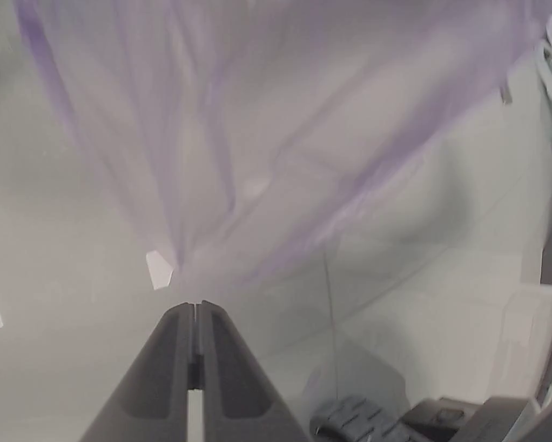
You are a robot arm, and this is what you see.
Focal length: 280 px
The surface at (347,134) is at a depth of 12 inches.
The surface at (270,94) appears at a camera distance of 10 inches.
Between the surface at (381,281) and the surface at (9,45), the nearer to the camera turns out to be the surface at (9,45).
